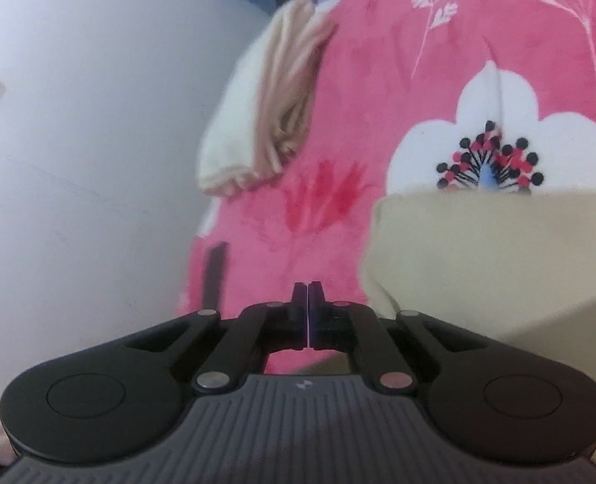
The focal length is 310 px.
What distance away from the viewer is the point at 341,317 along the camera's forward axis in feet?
0.323

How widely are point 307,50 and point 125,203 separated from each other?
0.993m

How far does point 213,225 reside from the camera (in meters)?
0.593

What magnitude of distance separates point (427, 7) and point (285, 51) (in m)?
0.220

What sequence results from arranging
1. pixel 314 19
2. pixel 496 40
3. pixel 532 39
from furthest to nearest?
pixel 314 19
pixel 496 40
pixel 532 39

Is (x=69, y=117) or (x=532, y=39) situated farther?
(x=69, y=117)

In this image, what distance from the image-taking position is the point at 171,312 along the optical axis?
4.184 feet

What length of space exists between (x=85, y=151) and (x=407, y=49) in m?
1.173

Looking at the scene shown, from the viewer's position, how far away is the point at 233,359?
0.066 meters

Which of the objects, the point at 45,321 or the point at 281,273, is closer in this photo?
the point at 281,273

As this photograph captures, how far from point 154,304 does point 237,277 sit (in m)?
0.965

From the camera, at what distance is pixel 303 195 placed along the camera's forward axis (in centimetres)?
38.7

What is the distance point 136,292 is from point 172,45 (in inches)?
42.43

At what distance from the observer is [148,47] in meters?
1.014

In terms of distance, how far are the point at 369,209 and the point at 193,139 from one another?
1140mm

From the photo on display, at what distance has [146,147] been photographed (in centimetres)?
111.4

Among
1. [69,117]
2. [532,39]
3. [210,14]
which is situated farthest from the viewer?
[210,14]

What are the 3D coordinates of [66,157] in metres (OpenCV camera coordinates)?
(-0.901, -0.308, 0.921)

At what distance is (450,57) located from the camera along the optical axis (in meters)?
0.257

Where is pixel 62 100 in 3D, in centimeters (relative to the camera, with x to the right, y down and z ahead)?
(-92.8, -53.0, 85.7)

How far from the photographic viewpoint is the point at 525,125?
0.187 metres

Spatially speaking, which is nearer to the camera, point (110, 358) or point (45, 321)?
point (110, 358)

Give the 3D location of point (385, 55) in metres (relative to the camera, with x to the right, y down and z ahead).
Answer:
(0.113, -0.239, 0.337)
